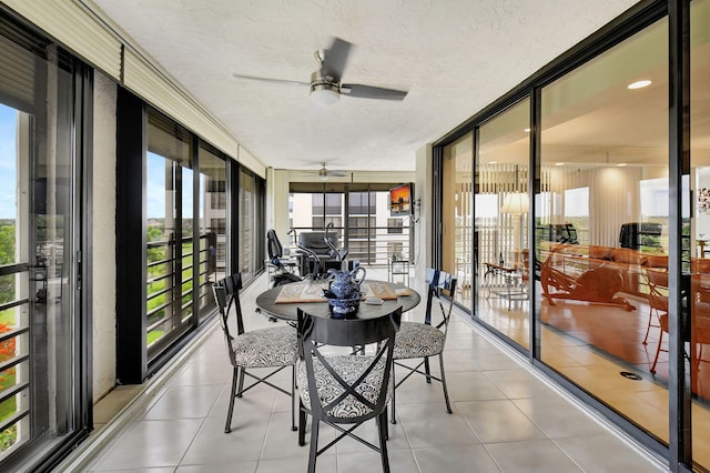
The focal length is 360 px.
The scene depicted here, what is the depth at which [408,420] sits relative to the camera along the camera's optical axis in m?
2.20

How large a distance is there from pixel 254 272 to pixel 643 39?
701 cm

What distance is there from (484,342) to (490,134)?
2234 mm

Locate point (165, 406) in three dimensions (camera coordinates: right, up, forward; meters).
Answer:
(-1.25, -1.13, 2.36)

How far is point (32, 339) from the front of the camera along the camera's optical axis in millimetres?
1745

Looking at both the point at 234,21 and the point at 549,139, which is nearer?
the point at 234,21

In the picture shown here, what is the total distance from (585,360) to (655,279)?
1074mm

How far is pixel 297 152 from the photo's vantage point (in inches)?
249

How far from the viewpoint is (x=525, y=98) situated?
10.6ft

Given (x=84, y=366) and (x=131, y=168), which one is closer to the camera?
(x=84, y=366)

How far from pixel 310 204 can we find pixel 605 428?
25.5 feet

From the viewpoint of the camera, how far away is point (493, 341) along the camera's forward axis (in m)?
3.59

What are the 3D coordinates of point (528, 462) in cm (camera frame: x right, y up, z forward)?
(89, -115, 182)

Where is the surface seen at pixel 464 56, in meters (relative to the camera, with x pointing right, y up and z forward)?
(0.79, 1.31, 2.58)

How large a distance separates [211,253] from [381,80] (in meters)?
2.97

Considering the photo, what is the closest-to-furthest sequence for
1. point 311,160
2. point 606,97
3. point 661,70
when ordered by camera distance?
point 661,70
point 606,97
point 311,160

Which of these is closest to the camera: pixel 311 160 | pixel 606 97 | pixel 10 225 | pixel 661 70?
pixel 10 225

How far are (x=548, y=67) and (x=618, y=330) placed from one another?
205 cm

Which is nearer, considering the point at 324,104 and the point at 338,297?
the point at 338,297

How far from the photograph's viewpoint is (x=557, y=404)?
7.80ft

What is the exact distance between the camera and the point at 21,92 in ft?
5.47

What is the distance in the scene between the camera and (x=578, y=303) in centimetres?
294

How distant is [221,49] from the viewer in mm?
2457
